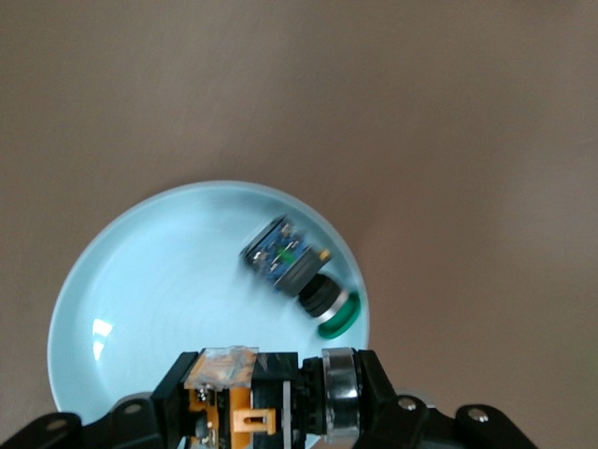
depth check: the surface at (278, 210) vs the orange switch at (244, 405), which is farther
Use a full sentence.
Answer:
Between the surface at (278, 210) and the orange switch at (244, 405), the greater distance from the camera belongs to the surface at (278, 210).
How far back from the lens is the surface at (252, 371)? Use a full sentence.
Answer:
The picture puts the surface at (252, 371) at a depth of 12.6 centimetres.
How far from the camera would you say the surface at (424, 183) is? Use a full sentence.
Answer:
Looking through the camera, the surface at (424, 183) is about 27.9 centimetres away.
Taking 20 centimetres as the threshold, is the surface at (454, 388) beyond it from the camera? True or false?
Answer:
true
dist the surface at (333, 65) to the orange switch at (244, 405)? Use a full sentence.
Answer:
The orange switch at (244, 405) lies at a distance from the surface at (333, 65) of about 22.4 centimetres.
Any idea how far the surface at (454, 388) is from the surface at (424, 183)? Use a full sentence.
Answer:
Measured point to point, the surface at (454, 388) and the surface at (424, 183) are 16.6 centimetres apart.
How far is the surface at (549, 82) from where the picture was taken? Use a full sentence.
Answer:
Looking through the camera, the surface at (549, 82) is about 31.7 centimetres away.
